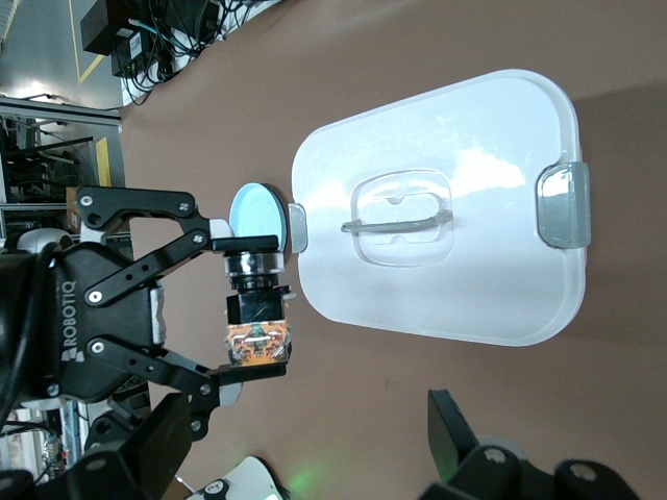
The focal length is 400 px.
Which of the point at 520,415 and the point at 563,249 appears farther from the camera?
the point at 520,415

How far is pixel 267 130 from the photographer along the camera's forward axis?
790mm

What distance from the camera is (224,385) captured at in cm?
22.7

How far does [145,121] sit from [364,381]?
100.5 cm

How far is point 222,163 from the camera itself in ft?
2.994

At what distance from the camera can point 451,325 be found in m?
0.389

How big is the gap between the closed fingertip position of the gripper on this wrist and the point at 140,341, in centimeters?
11.3

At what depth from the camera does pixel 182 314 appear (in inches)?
44.51

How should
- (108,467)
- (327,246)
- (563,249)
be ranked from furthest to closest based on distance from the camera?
(327,246)
(563,249)
(108,467)

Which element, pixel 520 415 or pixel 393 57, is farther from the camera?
pixel 393 57

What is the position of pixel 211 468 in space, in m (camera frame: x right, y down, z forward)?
(-0.347, 0.601, 1.110)

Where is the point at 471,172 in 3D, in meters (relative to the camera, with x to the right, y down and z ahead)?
(0.121, -0.071, 0.358)

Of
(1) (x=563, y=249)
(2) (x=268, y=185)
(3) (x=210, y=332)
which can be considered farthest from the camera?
(3) (x=210, y=332)

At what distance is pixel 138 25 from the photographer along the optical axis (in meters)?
1.054

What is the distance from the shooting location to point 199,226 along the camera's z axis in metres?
0.230

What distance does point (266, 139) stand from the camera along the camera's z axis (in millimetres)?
795

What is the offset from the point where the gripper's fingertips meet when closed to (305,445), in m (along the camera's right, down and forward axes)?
(-0.050, 0.328, 0.640)

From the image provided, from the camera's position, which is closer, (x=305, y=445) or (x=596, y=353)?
(x=596, y=353)

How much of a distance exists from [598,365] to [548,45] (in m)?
0.354

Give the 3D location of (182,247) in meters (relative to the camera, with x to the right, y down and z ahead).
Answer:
(-0.087, -0.002, 0.227)

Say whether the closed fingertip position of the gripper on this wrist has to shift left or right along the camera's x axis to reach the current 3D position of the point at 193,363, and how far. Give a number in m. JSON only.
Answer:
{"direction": "left", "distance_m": 0.069}

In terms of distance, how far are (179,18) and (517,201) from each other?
948 millimetres

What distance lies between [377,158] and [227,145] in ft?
1.839

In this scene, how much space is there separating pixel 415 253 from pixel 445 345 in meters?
0.212

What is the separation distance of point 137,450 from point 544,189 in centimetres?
31.9

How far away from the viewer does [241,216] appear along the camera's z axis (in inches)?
33.82

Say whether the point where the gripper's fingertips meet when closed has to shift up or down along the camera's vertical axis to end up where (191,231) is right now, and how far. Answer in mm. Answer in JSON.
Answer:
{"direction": "up", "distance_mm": 71}
